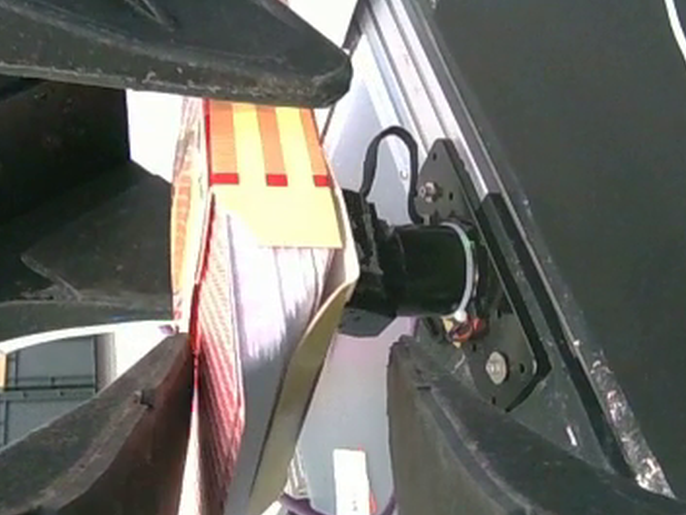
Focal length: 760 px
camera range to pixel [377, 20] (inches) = 26.9
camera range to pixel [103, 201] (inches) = 8.5
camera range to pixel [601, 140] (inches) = 15.8
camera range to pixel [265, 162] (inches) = 5.4
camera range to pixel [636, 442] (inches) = 15.9
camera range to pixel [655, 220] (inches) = 14.4
